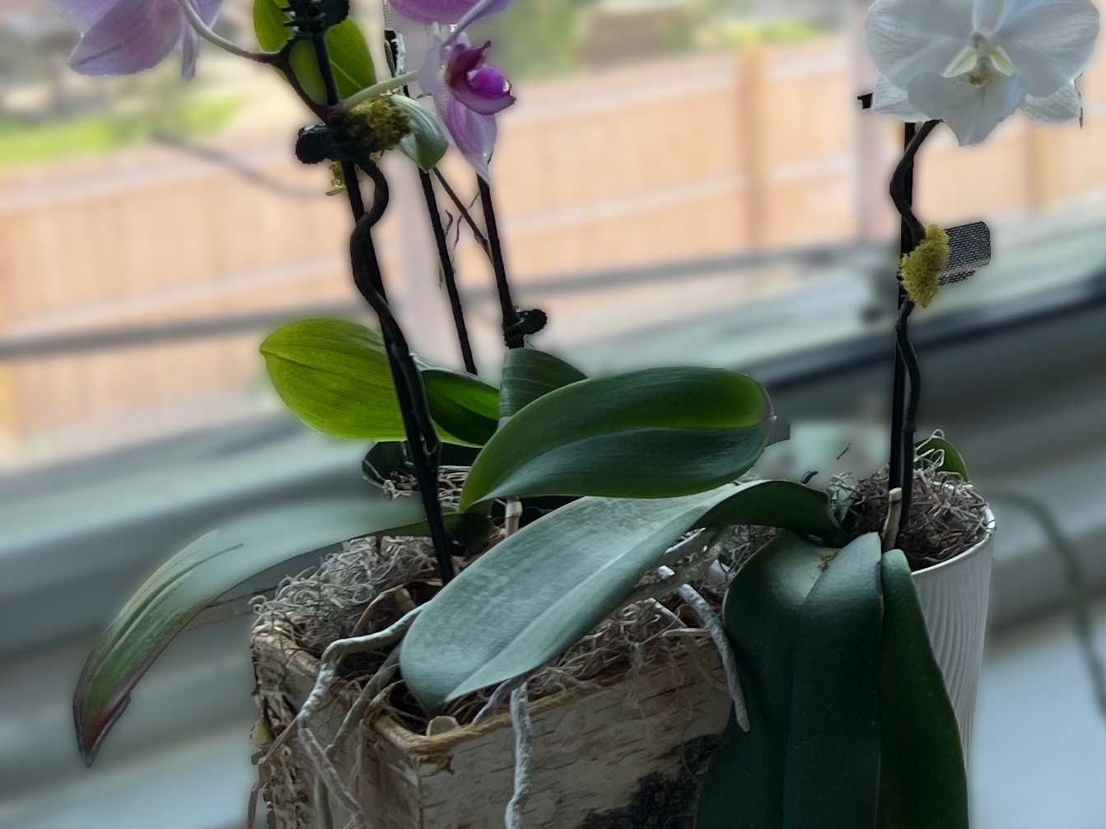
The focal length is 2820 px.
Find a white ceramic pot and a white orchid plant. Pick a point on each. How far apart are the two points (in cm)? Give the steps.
White ceramic pot: pixel (959, 621), depth ≈ 108.2 cm
White orchid plant: pixel (623, 444), depth ≈ 103.5 cm
Gap across the image ≈ 14.8 cm
Depth gap = 108.2 - 103.5 = 4.7 cm
Distance = sqrt(gap across the image^2 + depth gap^2) = sqrt(14.8^2 + 4.7^2) = 15.5 cm
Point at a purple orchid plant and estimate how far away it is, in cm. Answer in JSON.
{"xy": [305, 9], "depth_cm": 94.9}
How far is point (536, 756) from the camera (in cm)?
102.4
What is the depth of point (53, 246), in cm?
143.8
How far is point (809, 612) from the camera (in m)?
1.03
